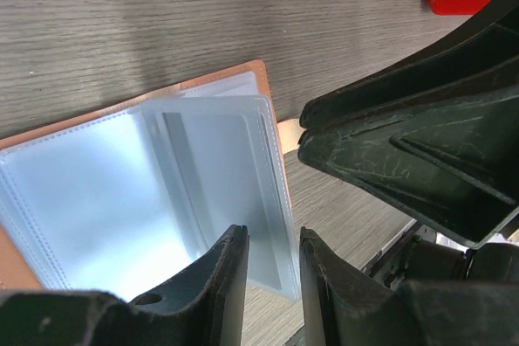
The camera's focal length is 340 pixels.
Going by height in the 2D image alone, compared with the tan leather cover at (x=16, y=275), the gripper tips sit higher.
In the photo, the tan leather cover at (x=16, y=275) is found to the left of the gripper.
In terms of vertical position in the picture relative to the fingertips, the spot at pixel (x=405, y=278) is further down.
